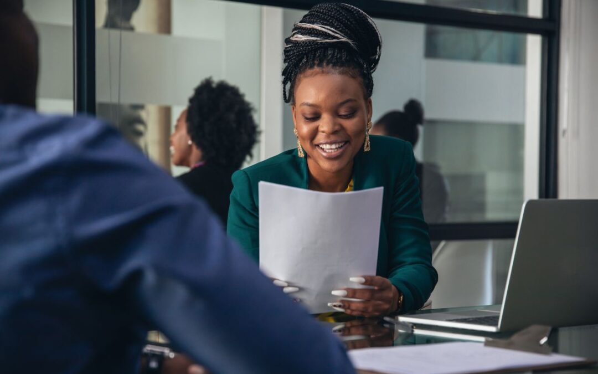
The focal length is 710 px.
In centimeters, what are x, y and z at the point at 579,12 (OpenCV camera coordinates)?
(172, -107, 436)

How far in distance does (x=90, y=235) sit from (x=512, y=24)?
13.8 ft

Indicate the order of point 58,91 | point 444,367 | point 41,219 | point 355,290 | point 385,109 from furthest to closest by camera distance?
1. point 385,109
2. point 58,91
3. point 355,290
4. point 444,367
5. point 41,219

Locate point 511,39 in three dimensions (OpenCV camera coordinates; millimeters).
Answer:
(1335, -923, 4441)

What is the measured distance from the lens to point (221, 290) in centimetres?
54

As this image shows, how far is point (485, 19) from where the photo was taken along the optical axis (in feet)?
13.9

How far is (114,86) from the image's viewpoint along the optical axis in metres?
3.41

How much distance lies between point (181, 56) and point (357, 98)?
5.75 ft

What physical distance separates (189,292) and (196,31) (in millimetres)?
3271

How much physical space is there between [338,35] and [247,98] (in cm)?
175

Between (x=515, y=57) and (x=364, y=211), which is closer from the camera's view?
(x=364, y=211)

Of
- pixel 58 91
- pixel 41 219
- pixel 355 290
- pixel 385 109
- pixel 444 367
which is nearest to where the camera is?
pixel 41 219

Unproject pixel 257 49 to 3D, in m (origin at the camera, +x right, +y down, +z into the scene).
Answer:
(-0.22, -0.74, 3.80)

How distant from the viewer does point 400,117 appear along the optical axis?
415 centimetres

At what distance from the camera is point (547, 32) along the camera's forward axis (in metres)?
4.45

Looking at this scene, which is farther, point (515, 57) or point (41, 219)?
point (515, 57)

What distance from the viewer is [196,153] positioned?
11.5 ft

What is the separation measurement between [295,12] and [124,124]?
112cm

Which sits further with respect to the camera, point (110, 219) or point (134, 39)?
point (134, 39)

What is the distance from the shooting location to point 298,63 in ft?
7.04

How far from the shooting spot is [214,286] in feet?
1.75

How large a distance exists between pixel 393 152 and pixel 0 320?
1.77 meters

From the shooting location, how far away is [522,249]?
57.6 inches
